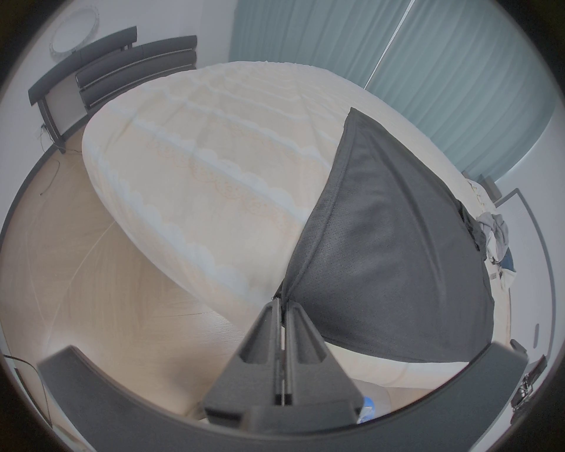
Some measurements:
**Question:** Distance, the surface at 388,255 to the surface at 159,257? [meters]
**Answer:** 0.229 m

**Question:** distance camera the surface at 388,255
[meters]
**Answer:** 0.139 m

**Question:** Compute the depth of the surface at 156,216 in camera coordinates. [meters]
**Answer:** 0.105 m

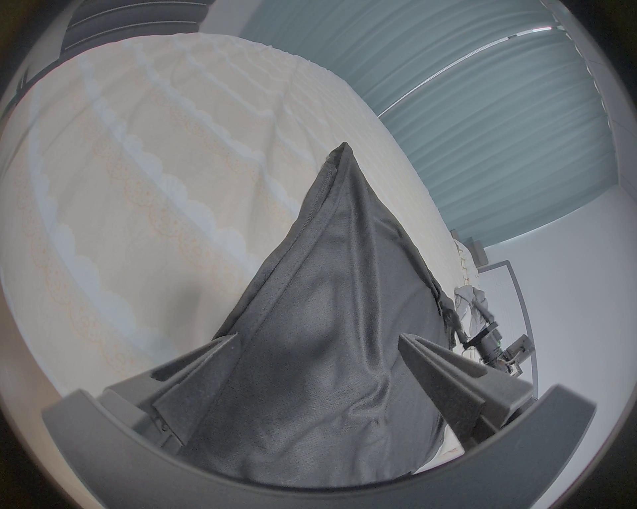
**Question:** Distance, the surface at 280,270 to the surface at 366,280? [meters]
**Answer:** 0.105 m

**Question:** distance camera the surface at 193,324
[meters]
**Answer:** 0.081 m

**Question:** Compute the depth of the surface at 257,218 in camera coordinates. [meters]
**Answer:** 0.129 m

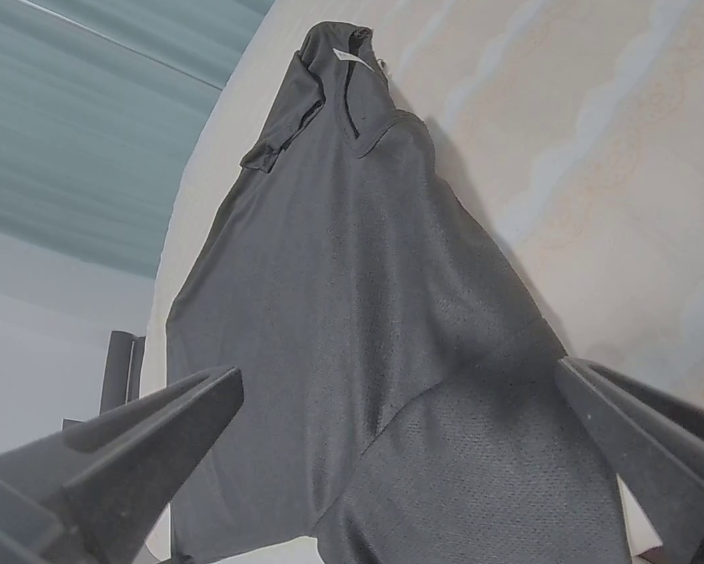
**Question:** Distance, the surface at 374,450 to the surface at 212,301? [meters]
**Answer:** 0.357 m

**Question:** distance camera the surface at 629,173
[meters]
**Answer:** 0.092 m

**Question:** Compute the depth of the surface at 374,450 in camera coordinates. [meters]
**Answer:** 0.159 m

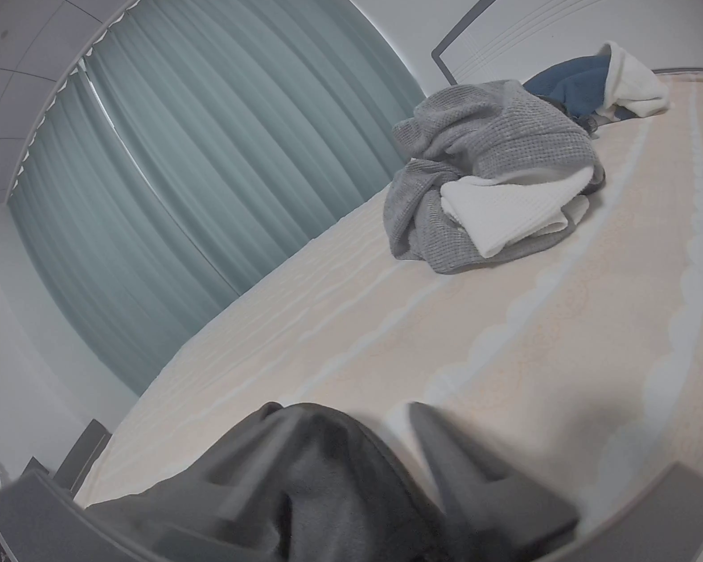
**Question:** Distance, the surface at 312,278 to the surface at 447,226? [meters]
**Answer:** 0.301 m

**Question:** distance camera the surface at 521,289
[meters]
**Answer:** 0.118 m

**Question:** Compute the depth of the surface at 364,249 in camera coordinates. [meters]
**Answer:** 0.383 m

